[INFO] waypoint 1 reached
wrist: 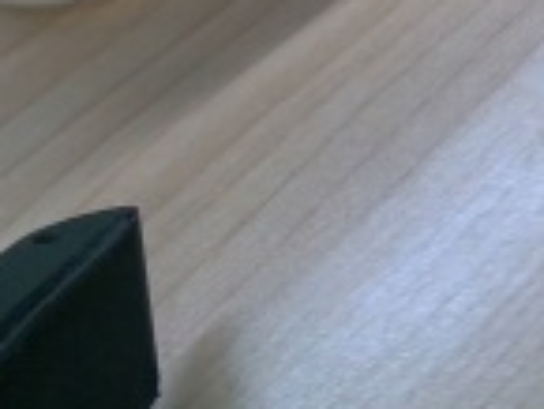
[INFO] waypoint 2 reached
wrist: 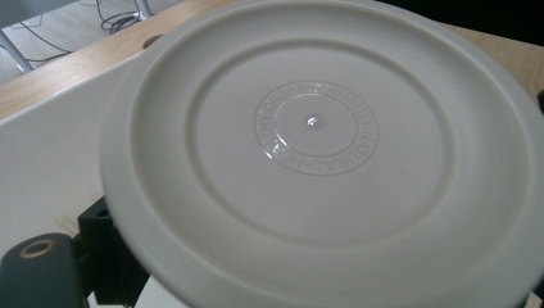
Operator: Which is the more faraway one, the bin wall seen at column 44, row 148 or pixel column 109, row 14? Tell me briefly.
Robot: Pixel column 109, row 14 sits farther back.
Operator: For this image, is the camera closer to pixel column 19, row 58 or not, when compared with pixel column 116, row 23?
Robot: yes
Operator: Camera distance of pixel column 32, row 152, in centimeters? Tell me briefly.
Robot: Roughly 15.7 cm.
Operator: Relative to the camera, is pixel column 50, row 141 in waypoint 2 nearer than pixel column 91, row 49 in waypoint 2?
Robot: yes
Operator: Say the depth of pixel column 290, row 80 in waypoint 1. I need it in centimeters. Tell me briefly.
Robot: 13.1 cm or so.
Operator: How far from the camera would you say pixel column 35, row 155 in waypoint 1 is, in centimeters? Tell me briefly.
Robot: Pixel column 35, row 155 in waypoint 1 sits about 13.5 cm away.
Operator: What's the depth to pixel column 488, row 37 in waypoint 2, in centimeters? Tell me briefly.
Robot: It's 33.2 cm away.
